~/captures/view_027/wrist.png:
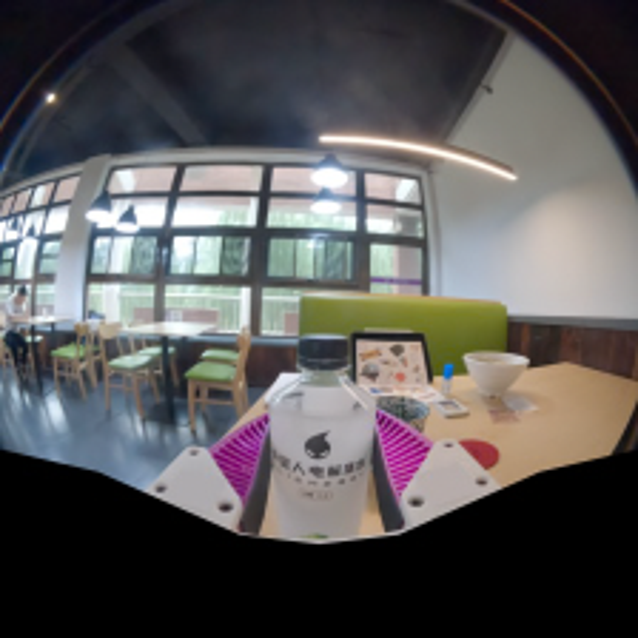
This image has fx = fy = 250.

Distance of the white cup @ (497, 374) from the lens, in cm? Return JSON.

{"result_cm": 46}

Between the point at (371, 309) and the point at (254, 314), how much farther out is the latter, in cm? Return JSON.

{"result_cm": 187}

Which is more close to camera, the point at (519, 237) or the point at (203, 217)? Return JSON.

{"result": "point at (519, 237)"}

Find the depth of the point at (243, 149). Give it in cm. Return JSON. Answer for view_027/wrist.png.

{"result_cm": 270}

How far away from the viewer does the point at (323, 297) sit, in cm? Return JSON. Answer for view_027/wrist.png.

{"result_cm": 132}

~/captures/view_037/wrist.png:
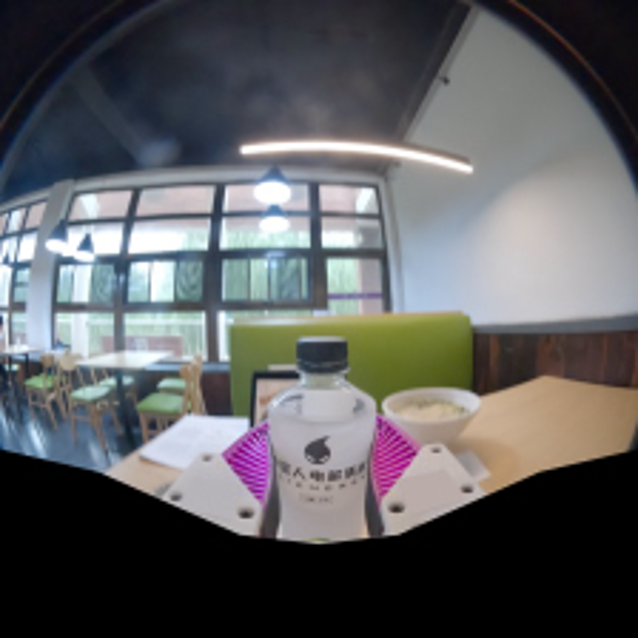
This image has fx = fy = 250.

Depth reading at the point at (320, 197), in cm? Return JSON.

{"result_cm": 315}

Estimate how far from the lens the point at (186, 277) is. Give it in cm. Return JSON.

{"result_cm": 281}

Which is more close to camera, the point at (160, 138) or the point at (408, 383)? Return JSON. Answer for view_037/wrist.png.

{"result": "point at (408, 383)"}

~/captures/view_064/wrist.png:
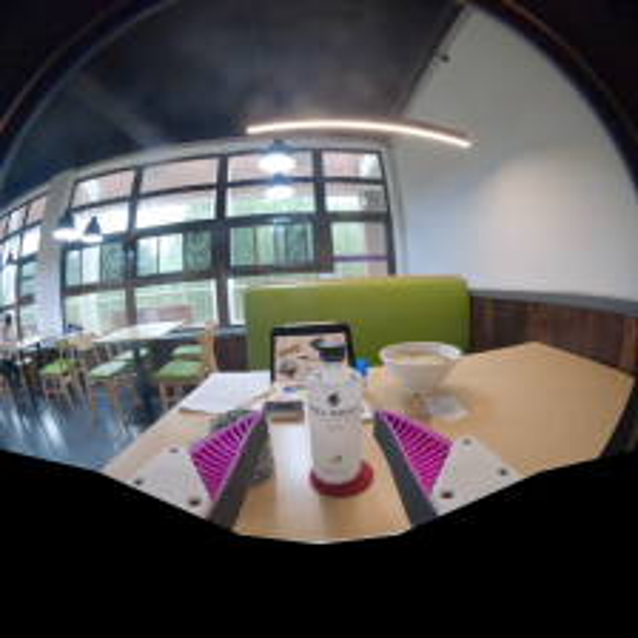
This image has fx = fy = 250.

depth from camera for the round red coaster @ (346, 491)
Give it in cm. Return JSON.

{"result_cm": 26}

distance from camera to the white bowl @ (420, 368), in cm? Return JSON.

{"result_cm": 47}

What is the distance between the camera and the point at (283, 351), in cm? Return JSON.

{"result_cm": 74}

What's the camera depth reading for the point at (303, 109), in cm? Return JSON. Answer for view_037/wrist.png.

{"result_cm": 191}

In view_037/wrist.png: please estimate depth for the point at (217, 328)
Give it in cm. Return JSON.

{"result_cm": 294}

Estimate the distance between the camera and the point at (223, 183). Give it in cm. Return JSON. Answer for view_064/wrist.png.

{"result_cm": 280}

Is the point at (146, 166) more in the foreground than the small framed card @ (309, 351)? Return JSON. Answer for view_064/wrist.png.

{"result": false}

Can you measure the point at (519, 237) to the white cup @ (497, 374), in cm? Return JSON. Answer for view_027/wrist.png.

{"result_cm": 162}

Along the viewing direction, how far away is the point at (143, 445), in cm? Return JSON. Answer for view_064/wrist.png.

{"result_cm": 32}

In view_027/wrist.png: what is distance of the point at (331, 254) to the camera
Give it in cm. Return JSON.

{"result_cm": 320}

